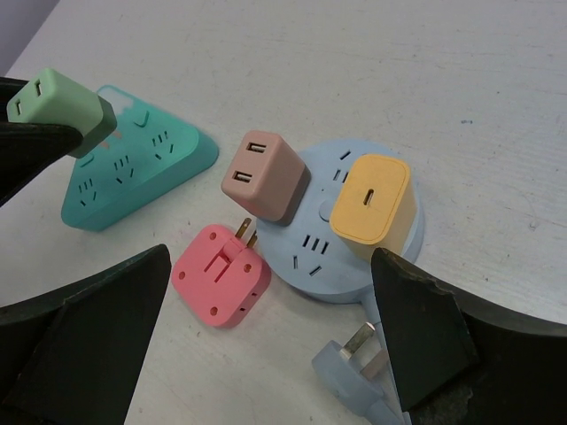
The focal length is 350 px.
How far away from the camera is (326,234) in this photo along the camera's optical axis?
0.663ft

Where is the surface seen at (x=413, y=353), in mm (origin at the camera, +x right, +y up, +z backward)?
(39, -41, -104)

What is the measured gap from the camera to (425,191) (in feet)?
0.713

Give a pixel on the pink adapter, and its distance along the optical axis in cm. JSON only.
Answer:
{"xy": [220, 285], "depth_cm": 23.3}

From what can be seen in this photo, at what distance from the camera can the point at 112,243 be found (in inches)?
12.38

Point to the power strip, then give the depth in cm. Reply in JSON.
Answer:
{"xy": [134, 173], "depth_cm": 28.9}

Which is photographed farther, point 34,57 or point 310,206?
point 34,57

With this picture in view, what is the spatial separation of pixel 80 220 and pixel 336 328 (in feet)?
0.777

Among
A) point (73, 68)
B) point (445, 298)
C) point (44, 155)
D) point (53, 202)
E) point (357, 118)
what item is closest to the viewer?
point (445, 298)

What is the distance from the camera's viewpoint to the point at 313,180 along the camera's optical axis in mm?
219

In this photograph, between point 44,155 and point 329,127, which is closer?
point 44,155

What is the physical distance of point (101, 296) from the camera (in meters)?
0.096

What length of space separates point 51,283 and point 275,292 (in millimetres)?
236

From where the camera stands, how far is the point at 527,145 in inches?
8.00

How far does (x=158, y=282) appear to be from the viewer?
0.138 m

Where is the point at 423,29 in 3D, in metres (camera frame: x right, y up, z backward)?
(0.107, 0.144, -0.263)

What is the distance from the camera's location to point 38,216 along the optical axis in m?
0.379

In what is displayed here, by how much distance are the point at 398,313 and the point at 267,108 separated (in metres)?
0.228

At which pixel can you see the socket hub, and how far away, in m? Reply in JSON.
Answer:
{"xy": [332, 275], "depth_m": 0.192}

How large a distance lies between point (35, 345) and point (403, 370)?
0.102 m
